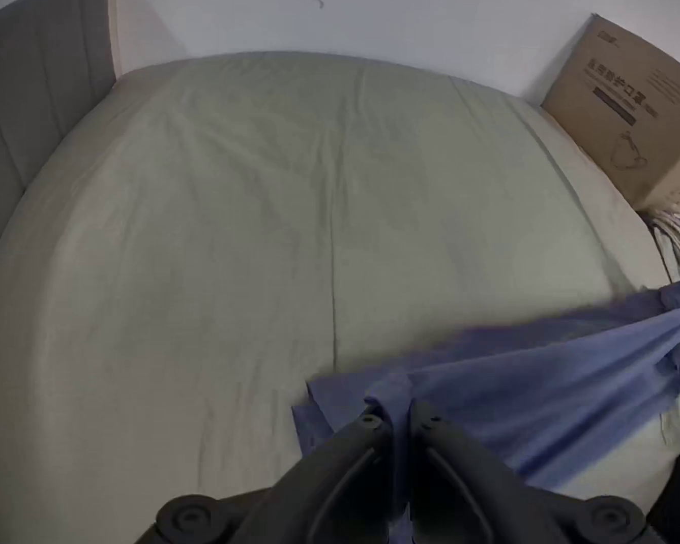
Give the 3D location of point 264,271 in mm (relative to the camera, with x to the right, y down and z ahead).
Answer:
(-73, -1, 274)

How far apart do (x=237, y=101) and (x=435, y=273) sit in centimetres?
46.5

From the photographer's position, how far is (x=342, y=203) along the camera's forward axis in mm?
334

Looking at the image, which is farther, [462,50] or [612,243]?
[462,50]

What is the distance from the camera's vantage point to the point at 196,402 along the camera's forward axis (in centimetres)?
20.0

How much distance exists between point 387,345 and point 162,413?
0.20 meters

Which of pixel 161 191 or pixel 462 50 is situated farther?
pixel 462 50

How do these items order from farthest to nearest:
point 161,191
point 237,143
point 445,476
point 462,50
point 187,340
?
point 462,50, point 237,143, point 161,191, point 187,340, point 445,476

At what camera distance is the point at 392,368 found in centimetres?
23.1

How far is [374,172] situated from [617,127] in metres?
0.89

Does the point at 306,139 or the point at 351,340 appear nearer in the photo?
the point at 351,340

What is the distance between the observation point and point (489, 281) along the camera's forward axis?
0.30 metres

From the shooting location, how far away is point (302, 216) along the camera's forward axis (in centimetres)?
31.6

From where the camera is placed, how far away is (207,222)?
29.8 centimetres

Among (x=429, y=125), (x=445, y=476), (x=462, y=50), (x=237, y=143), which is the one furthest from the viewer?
(x=462, y=50)

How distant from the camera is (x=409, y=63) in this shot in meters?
0.73

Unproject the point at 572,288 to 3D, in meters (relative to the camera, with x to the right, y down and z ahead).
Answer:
(0.318, 0.022, 0.309)

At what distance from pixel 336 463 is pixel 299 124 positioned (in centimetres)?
46.6

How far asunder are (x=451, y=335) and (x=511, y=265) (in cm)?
14.1

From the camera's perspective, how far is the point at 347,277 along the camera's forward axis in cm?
27.9

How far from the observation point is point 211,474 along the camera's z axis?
0.563 ft

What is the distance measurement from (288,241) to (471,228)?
0.746 ft

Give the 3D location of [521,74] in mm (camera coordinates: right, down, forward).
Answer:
(619, -741, 745)
